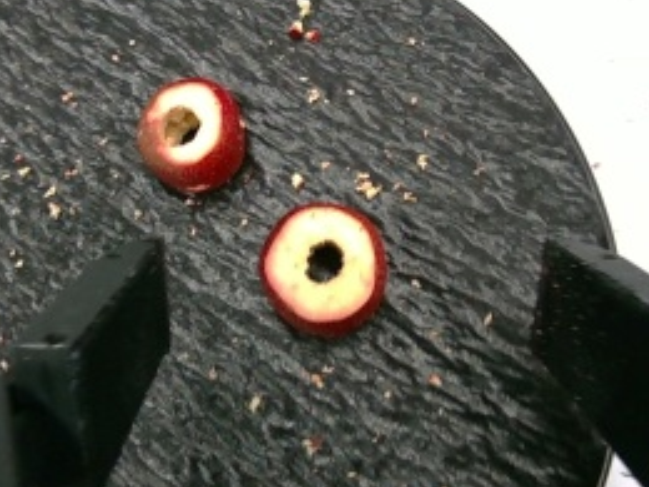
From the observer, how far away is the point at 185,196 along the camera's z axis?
0.493 ft

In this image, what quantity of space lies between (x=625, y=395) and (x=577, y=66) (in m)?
0.116

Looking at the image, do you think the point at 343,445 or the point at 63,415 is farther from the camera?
the point at 343,445

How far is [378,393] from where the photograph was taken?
0.445 feet

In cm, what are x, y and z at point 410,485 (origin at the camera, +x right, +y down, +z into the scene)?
(2.0, 5.6, 12.8)

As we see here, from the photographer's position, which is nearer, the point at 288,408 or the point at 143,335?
the point at 143,335

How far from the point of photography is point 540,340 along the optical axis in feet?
0.341

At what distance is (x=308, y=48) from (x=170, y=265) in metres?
0.072

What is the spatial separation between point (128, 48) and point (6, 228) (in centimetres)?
6.3

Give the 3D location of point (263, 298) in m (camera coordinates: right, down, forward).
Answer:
(-0.016, 0.014, 0.144)

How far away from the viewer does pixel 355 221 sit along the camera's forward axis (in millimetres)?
126

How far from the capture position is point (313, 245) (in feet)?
0.413

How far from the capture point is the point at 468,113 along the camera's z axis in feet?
0.465

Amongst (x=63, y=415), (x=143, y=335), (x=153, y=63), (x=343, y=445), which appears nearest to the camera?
(x=63, y=415)

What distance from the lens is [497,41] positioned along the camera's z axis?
0.140 meters

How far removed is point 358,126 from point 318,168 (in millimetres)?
16

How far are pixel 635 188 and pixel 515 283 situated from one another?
0.169 feet

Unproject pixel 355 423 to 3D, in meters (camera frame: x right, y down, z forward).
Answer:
(0.007, 0.044, 0.135)

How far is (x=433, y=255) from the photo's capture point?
0.140 meters

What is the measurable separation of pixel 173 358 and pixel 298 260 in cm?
4.6

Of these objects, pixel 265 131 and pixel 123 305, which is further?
pixel 265 131

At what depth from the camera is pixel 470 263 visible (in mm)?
137

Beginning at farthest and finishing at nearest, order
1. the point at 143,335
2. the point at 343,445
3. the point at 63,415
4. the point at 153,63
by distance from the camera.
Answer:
1. the point at 153,63
2. the point at 343,445
3. the point at 143,335
4. the point at 63,415
